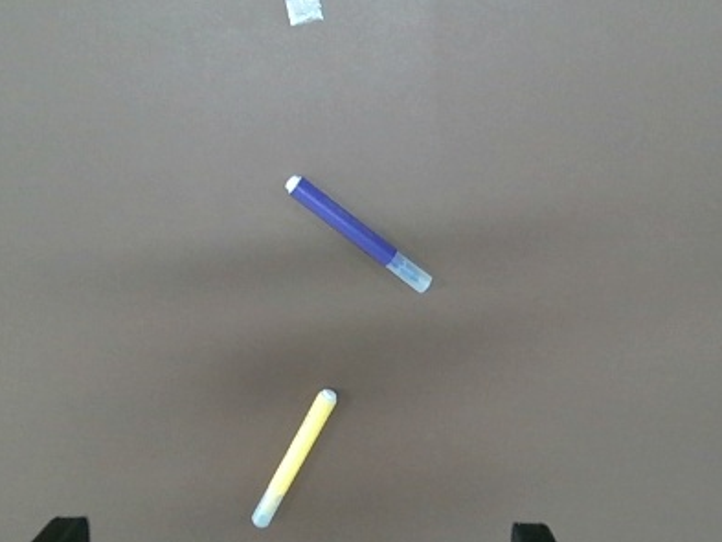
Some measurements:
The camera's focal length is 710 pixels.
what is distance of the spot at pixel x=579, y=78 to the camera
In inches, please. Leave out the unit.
20.5
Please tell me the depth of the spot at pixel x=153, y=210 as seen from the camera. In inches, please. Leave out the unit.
21.1
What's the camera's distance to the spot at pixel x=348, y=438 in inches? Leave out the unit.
22.9
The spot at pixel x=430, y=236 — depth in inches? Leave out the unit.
21.5
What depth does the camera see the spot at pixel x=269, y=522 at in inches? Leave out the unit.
23.6
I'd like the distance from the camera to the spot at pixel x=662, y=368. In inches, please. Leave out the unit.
22.6
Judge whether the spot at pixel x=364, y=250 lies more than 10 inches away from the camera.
yes
